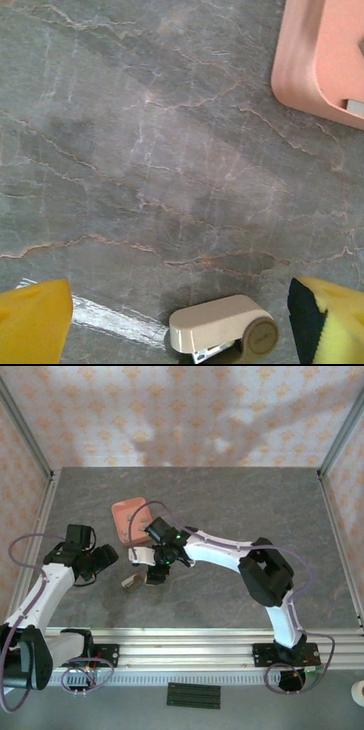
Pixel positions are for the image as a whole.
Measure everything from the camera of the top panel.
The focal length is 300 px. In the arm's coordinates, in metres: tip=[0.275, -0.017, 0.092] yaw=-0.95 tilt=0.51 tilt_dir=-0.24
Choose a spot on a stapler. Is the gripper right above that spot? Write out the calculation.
Stapler: at (223, 331)
Where the gripper would land: (122, 227)
Gap right in the image ≈ 0.051 m
Gap up in the image ≈ -0.064 m
Image right, in the arm's axes = (cos(yaw), sin(yaw)) = (cos(-0.95), sin(-0.95)) = (0.582, -0.813)
Image up, in the arm's axes = (-sin(yaw), cos(yaw)) = (0.813, 0.582)
Move = gap right × image right + gap up × image up = 0.051 × (0.582, -0.813) + (-0.064) × (0.813, 0.582) = (-0.022, -0.079) m
New position = tip + move = (0.275, -0.017) + (-0.022, -0.079) = (0.253, -0.096) m
Distance to move = √((-0.022)² + (-0.079)²) = 0.082 m
Lined up (within 0.02 m)? 0.082 ≥ 0.02, so no
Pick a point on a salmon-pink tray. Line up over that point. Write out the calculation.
Salmon-pink tray: at (308, 67)
Where the gripper would land: (122, 227)
Gap right in the image ≈ 0.091 m
Gap up in the image ≈ 0.085 m
Image right, in the arm's axes = (cos(yaw), sin(yaw)) = (cos(-0.95), sin(-0.95)) = (0.582, -0.813)
Image up, in the arm's axes = (-sin(yaw), cos(yaw)) = (0.813, 0.582)
Move = gap right × image right + gap up × image up = 0.091 × (0.582, -0.813) + 0.085 × (0.813, 0.582) = (0.122, -0.025) m
New position = tip + move = (0.275, -0.017) + (0.122, -0.025) = (0.397, -0.042) m
Distance to move = √(0.122² + (-0.025)²) = 0.125 m
Lined up before the move (within 0.02 m)? 0.125 ≥ 0.02, so no
